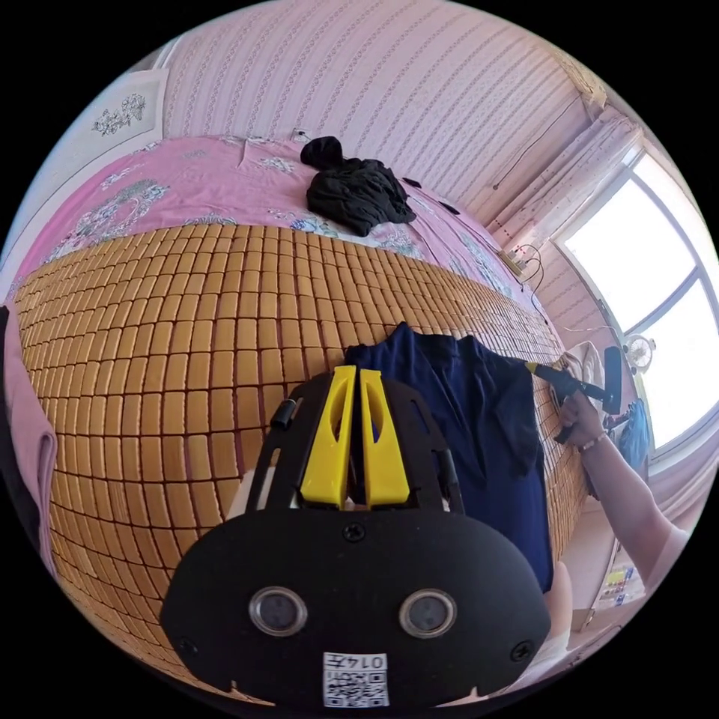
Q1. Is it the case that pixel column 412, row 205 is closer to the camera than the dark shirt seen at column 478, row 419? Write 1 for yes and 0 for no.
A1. 0

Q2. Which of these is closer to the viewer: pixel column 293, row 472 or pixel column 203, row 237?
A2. pixel column 293, row 472

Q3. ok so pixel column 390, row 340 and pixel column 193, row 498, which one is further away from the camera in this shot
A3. pixel column 390, row 340

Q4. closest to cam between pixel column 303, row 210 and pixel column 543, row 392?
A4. pixel column 303, row 210

